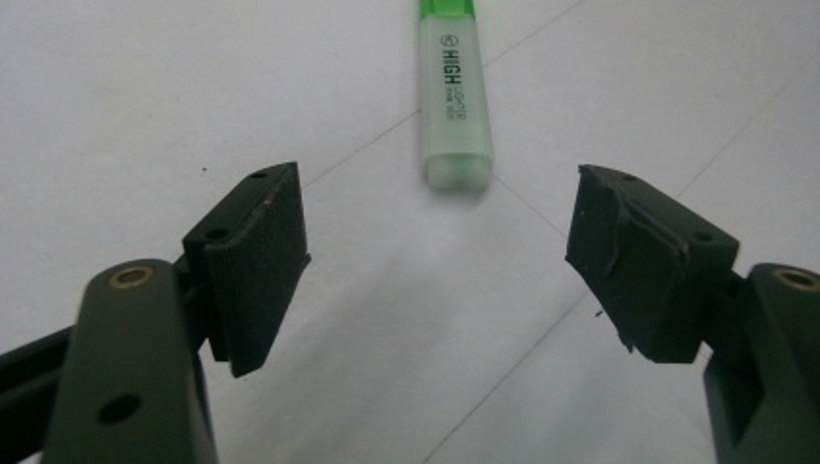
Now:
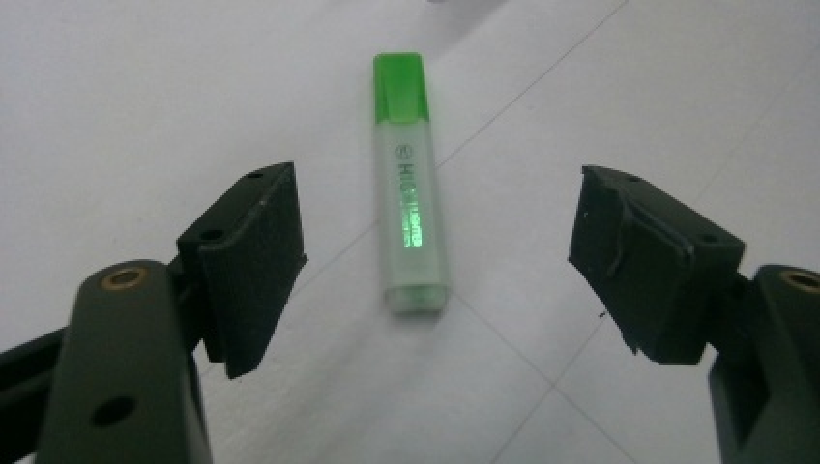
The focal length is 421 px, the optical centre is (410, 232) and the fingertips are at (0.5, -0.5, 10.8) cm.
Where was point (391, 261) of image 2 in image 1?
[431, 135]
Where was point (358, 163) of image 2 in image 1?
[400, 60]
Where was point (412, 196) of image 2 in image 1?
[456, 77]
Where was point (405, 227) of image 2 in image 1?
[448, 104]
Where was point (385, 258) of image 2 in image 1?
[426, 132]
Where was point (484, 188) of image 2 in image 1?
[530, 87]
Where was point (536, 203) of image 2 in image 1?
[586, 104]
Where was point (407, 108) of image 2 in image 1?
[453, 4]
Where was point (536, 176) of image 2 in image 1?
[585, 80]
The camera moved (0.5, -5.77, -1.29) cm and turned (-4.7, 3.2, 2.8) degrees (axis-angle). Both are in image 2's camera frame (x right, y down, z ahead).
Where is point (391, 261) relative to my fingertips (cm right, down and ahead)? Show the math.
Match in image 1: (431, 135)
Lens distortion: small
Without the rotation = (431, 135) rotated by (4.7, -3.2, -2.8) degrees = (402, 98)
Shift in y = 98 - 261 = -163 px
Pixels from centre = 98 - 232 = -134 px
Depth = (focal length × move down - pixels from centre × move ahead) / shift = (421 × (-5.77) - (-134) × (-1.29)) / (-163) = (-2429.17 - 172.86) / (-163) = -2602.03 / (-163) = 16.0 cm
Right of the camera = (x - centre x) × depth / focal length = (391 - 410) × 16.0 / 421 = -0.7 cm
Down from the camera = (y - centre y) × depth / focal length = (261 - 232) × 16.0 / 421 = 1.1 cm
Offset = (right, down, depth) - fingertips = (-0.7, 1.1, 16.0) - (0.5, -0.5, 10.8) = (-1.2, 1.6, 5.2) cm
Between the fingers? no
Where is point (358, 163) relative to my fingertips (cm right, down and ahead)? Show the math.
Match in image 1: (400, 60)
Lens distortion: small
Without the rotation = (400, 60) rotated by (4.7, -3.2, -2.8) degrees = (366, 19)
Shift in y = 19 - 163 = -144 px
Pixels from centre = 19 - 232 = -213 px
Depth = (focal length × move down - pixels from centre × move ahead) / shift = (421 × (-5.77) - (-213) × (-1.29)) / (-144) = (-2429.17 - 274.77) / (-144) = -2703.94 / (-144) = 18.8 cm
Right of the camera = (x - centre x) × depth / focal length = (358 - 410) × 18.8 / 421 = -2.3 cm
Down from the camera = (y - centre y) × depth / focal length = (163 - 232) × 18.8 / 421 = -3.1 cm
Offset = (right, down, depth) - fingertips = (-2.3, -3.1, 18.8) - (0.5, -0.5, 10.8) = (-2.8, -2.6, 8.0) cm
Between the fingers? no
